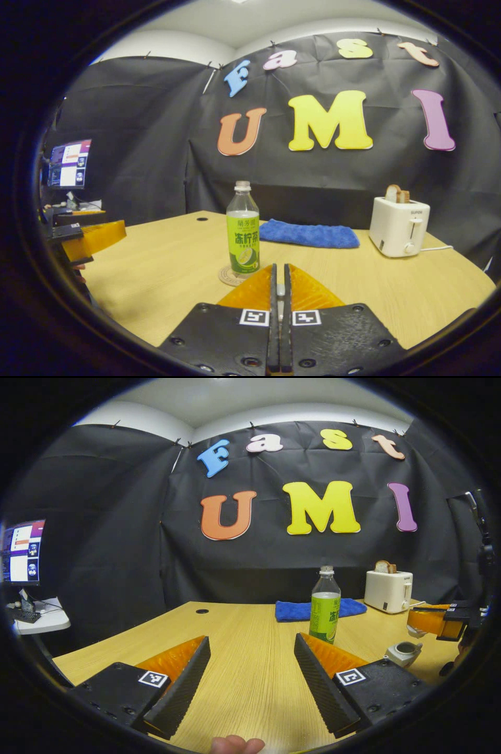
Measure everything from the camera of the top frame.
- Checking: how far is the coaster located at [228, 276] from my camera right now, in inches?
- Estimated at 11.2 in.
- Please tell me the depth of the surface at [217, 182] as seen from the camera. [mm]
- I'd estimate 903 mm.
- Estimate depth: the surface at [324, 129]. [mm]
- Looks like 597 mm.
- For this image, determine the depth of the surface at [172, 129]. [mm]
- Looks like 946 mm.
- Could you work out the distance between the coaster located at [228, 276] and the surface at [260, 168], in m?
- Roughly 0.575 m.
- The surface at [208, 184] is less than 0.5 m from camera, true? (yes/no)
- No.
